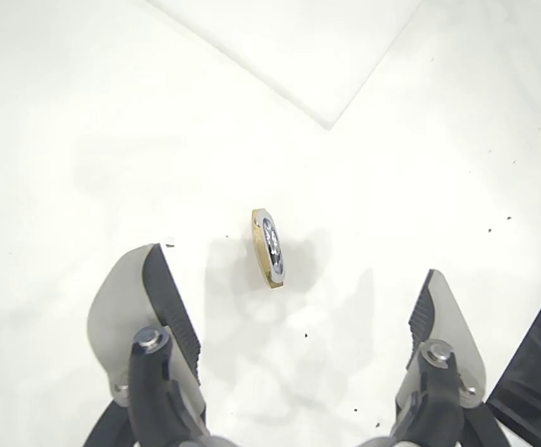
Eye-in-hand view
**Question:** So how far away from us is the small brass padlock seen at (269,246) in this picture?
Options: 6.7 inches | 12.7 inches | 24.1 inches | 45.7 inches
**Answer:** 6.7 inches

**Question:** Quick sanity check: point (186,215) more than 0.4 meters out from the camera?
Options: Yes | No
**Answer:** No

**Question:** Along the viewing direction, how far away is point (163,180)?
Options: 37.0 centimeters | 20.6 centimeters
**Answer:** 20.6 centimeters

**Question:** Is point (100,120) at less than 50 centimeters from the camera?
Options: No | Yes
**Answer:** Yes

